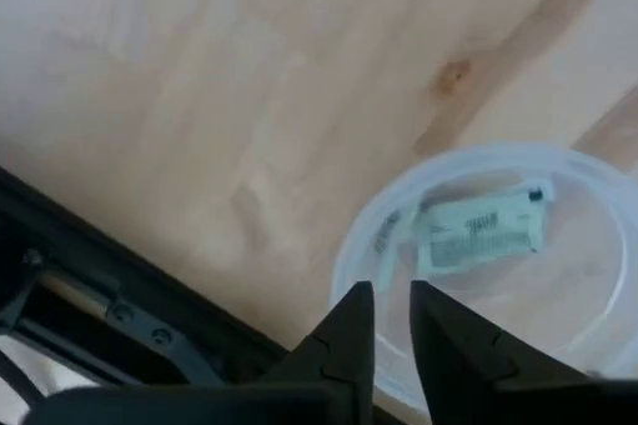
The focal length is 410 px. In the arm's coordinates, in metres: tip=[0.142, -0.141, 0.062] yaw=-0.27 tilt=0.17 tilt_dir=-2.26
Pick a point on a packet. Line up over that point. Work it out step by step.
Packet: pixel (485, 228)
Going straight down, the gripper lands at: (386, 183)
Gap right in the picture ~ 0.041 m
Gap up in the picture ~ -0.014 m
Picture right, in the arm's axes = (cos(yaw), sin(yaw)) = (cos(-0.27), sin(-0.27)) = (0.964, -0.267)
Picture up, in the arm's axes = (-sin(yaw), cos(yaw)) = (0.267, 0.964)
Move = gap right * picture right + gap up * picture up = 0.041 * (0.964, -0.267) + (-0.014) * (0.267, 0.964) = (0.036, -0.024) m
Goal = tip + move = (0.142, -0.141) + (0.036, -0.024) = (0.178, -0.165) m
Length of the move = sqrt(0.036**2 + (-0.024)**2) = 0.043 m
Already lined up (within 0.02 m)? 0.043 >= 0.02, so no
